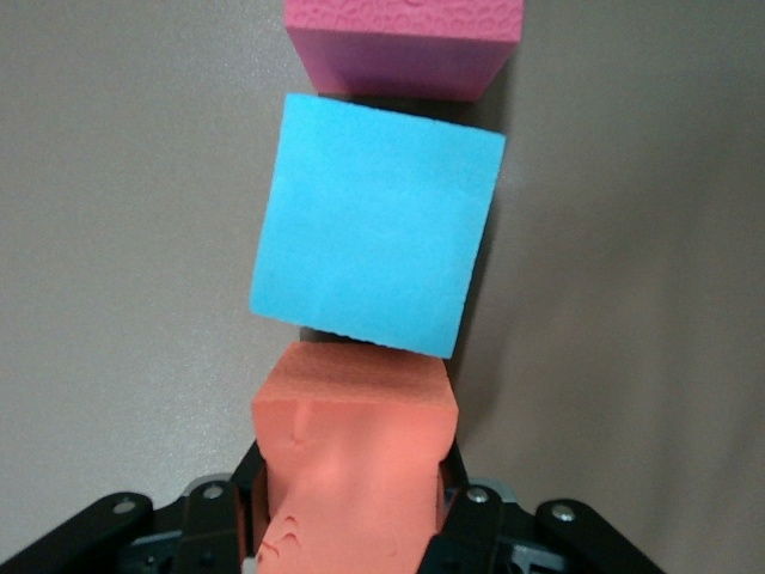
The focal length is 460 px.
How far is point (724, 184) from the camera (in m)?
0.180
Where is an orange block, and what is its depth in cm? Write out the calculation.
Location: (354, 459)
Opposite edges: (263, 457), (445, 457)
Size in the image = 445 - 263 = 182 px
Physical size ≈ 5.3 cm
Distance from the camera = focal length · physical size / size in the image = 460 · 5.3 / 182 = 13.4 cm
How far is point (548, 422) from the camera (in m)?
0.198
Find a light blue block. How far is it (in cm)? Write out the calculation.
Location: (377, 242)
Opposite edges: (350, 336), (396, 114)
Size in the image = √((396 - 350)² + (336 - 114)²) = 227 px
Physical size ≈ 6.0 cm
Distance from the camera = focal length · physical size / size in the image = 460 · 6.0 / 227 = 12.2 cm
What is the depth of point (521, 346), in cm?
19.1
